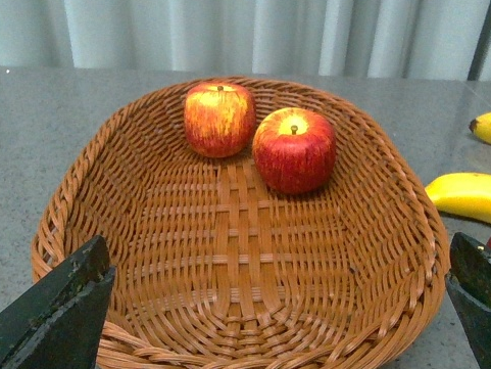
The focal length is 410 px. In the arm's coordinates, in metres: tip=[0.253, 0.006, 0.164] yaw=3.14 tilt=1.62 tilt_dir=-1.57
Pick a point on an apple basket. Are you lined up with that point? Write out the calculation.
Apple basket: pixel (252, 288)
Where the gripper would land if it went straight down: below the picture
Error right in the picture ~ 0.006 m
Error up in the picture ~ 0.114 m
Picture right, in the arm's axes = (cos(yaw), sin(yaw)) = (cos(3.14), sin(3.14)) = (-1.000, 0.002)
Picture up, in the arm's axes = (-sin(yaw), cos(yaw)) = (-0.002, -1.000)
Move = error right * picture right + error up * picture up = 0.006 * (-1.000, 0.002) + 0.114 * (-0.002, -1.000) = (-0.006, -0.114) m
Goal = tip + move = (0.253, 0.006) + (-0.006, -0.114) = (0.247, -0.108) m
Distance to move = sqrt((-0.006)**2 + (-0.114)**2) = 0.114 m
Lined up (within 0.02 m)? 0.114 >= 0.02, so no
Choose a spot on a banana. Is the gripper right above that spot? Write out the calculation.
Banana: pixel (488, 198)
Where the gripper would land if it went straight down: below the picture
Error right in the picture ~ 0.200 m
Error up in the picture ~ 0.193 m
Picture right, in the arm's axes = (cos(yaw), sin(yaw)) = (cos(3.14), sin(3.14)) = (-1.000, 0.002)
Picture up, in the arm's axes = (-sin(yaw), cos(yaw)) = (-0.002, -1.000)
Move = error right * picture right + error up * picture up = 0.200 * (-1.000, 0.002) + 0.193 * (-0.002, -1.000) = (-0.200, -0.193) m
Goal = tip + move = (0.253, 0.006) + (-0.200, -0.193) = (0.053, -0.187) m
Distance to move = sqrt((-0.200)**2 + (-0.193)**2) = 0.278 m
Lined up (within 0.02 m)? 0.278 >= 0.02, so no
